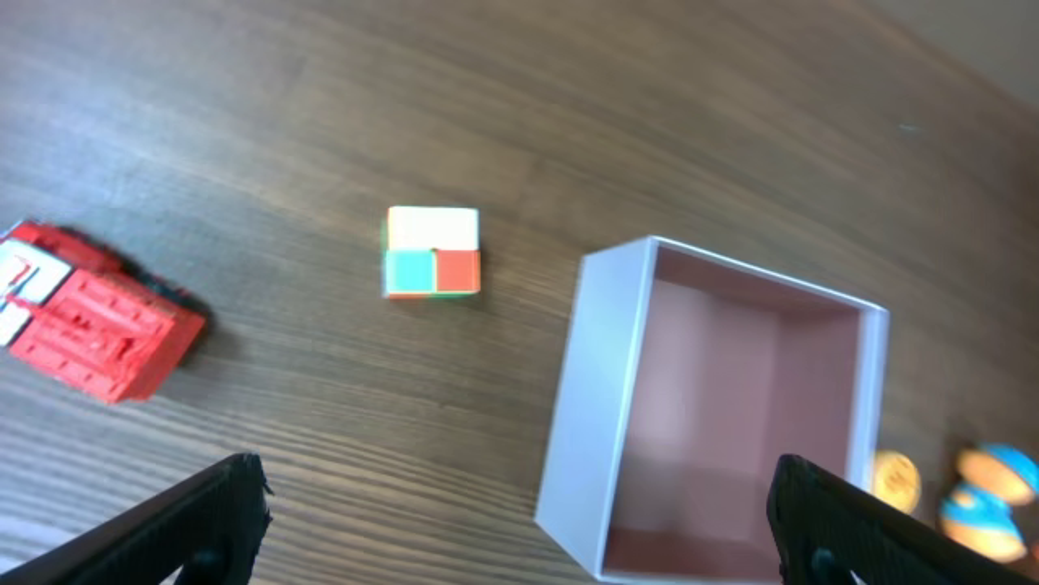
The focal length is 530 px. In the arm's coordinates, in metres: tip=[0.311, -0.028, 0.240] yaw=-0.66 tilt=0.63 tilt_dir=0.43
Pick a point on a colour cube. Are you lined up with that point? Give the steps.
Colour cube: pixel (431, 254)
Where the gripper would land if lowered vertically: (391, 380)
Offset right in the image ~ 0.016 m
Offset up in the image ~ 0.074 m
Image right, in the arm's axes = (cos(yaw), sin(yaw)) = (cos(-0.66), sin(-0.66)) = (0.790, -0.613)
Image up, in the arm's axes = (-sin(yaw), cos(yaw)) = (0.613, 0.790)
Move = offset right * image right + offset up * image up = 0.016 * (0.790, -0.613) + 0.074 * (0.613, 0.790) = (0.058, 0.049) m
Target = tip + move = (0.311, -0.028) + (0.058, 0.049) = (0.369, 0.021) m
Length of the move = sqrt(0.058**2 + 0.049**2) = 0.076 m
Lined up (within 0.02 m)? 0.076 >= 0.02, so no
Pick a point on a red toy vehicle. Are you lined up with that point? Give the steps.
Red toy vehicle: pixel (99, 325)
Where the gripper would land if lowered vertically: (391, 380)
Offset right in the image ~ -0.134 m
Offset up in the image ~ 0.030 m
Image right, in the arm's axes = (cos(yaw), sin(yaw)) = (cos(-0.66), sin(-0.66)) = (0.790, -0.613)
Image up, in the arm's axes = (-sin(yaw), cos(yaw)) = (0.613, 0.790)
Move = offset right * image right + offset up * image up = -0.134 * (0.790, -0.613) + 0.030 * (0.613, 0.790) = (-0.087, 0.106) m
Target = tip + move = (0.311, -0.028) + (-0.087, 0.106) = (0.224, 0.078) m
Length of the move = sqrt((-0.087)**2 + 0.106**2) = 0.137 m
Lined up (within 0.02 m)? 0.137 >= 0.02, so no
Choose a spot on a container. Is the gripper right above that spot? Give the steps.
Container: pixel (723, 364)
Where the gripper would land if lowered vertically: (391, 380)
Offset right in the image ~ 0.256 m
Offset up in the image ~ 0.008 m
Image right, in the arm's axes = (cos(yaw), sin(yaw)) = (cos(-0.66), sin(-0.66)) = (0.790, -0.613)
Image up, in the arm's axes = (-sin(yaw), cos(yaw)) = (0.613, 0.790)
Move = offset right * image right + offset up * image up = 0.256 * (0.790, -0.613) + 0.008 * (0.613, 0.790) = (0.207, -0.151) m
Target = tip + move = (0.311, -0.028) + (0.207, -0.151) = (0.518, -0.179) m
Length of the move = sqrt(0.207**2 + (-0.151)**2) = 0.256 m
Lined up (within 0.02 m)? 0.256 >= 0.02, so no
